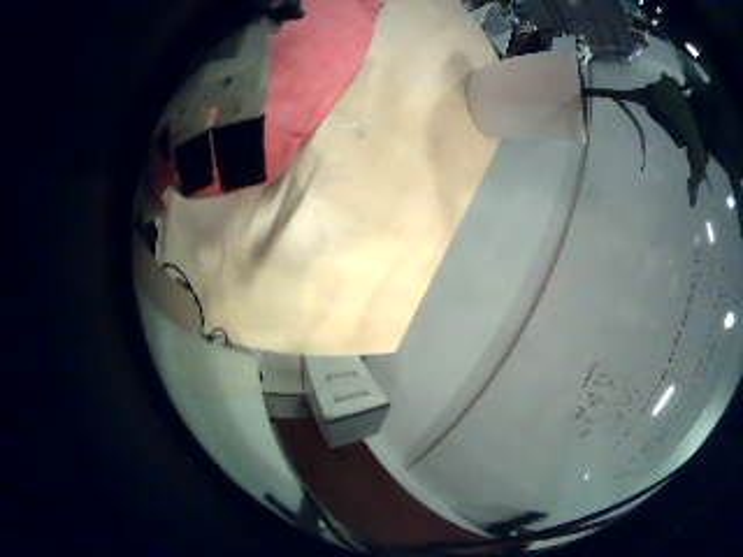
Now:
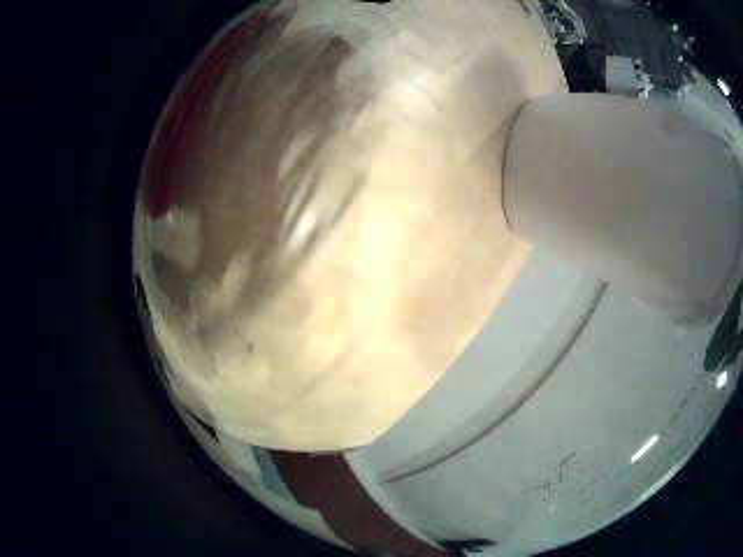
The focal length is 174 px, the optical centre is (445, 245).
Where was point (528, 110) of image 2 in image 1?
[476, 75]
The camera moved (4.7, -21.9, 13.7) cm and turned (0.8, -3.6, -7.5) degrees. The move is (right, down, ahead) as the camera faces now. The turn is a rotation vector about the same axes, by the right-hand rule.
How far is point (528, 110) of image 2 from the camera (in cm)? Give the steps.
In image 1: (476, 75)
Lens distortion: too large to triangulate
Depth: about 11.2 cm
